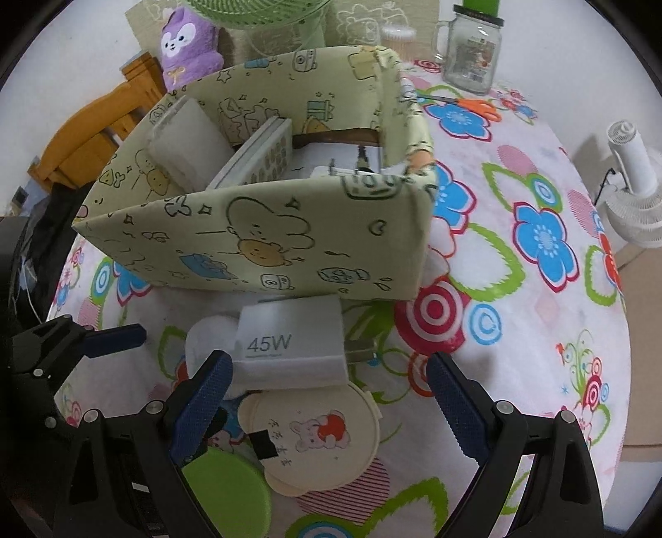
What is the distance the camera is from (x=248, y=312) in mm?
140

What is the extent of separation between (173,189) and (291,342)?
16.9cm

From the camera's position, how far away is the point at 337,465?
0.115 metres

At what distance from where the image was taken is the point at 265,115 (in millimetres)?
177

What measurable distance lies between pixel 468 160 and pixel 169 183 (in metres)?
0.271

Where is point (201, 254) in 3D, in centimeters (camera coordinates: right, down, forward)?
(-6.0, -1.3, 10.9)

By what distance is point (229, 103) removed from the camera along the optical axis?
0.532ft

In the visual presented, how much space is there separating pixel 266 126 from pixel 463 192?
168 mm

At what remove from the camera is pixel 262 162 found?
158 mm

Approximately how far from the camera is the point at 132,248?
0.108 m

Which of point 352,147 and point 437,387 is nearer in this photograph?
point 437,387

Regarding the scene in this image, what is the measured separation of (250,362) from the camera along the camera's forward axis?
0.115m

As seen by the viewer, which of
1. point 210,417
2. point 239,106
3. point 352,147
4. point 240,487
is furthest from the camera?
point 352,147

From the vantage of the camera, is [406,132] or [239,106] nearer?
[406,132]

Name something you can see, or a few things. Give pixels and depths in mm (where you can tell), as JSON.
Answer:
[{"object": "bench", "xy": [538, 339], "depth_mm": 131}, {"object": "purple plush", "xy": [187, 46]}, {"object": "charger", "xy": [290, 344], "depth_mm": 120}, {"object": "green fan", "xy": [265, 16]}, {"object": "small white fan", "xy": [633, 177]}, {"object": "box", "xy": [265, 244], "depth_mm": 94}]

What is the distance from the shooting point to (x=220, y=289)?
0.517ft

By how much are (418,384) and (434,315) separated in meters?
0.043

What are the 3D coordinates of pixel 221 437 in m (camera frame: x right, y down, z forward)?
(-0.070, 0.100, 0.133)
